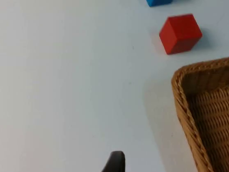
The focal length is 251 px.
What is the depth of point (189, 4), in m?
0.543
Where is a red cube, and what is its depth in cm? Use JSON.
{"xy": [180, 33], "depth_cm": 44.0}
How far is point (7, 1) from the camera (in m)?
0.472
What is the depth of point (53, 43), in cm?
44.7
